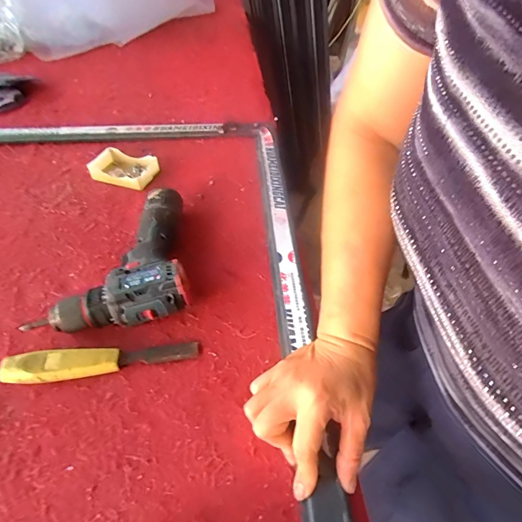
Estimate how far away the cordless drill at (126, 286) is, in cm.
43.0
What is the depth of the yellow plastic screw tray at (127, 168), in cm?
59.2
